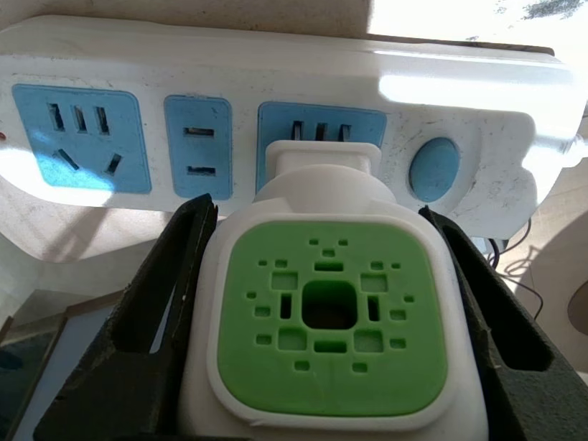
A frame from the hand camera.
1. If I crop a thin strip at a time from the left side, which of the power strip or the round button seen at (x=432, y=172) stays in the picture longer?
The round button.
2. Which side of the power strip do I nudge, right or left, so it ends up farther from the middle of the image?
Right.
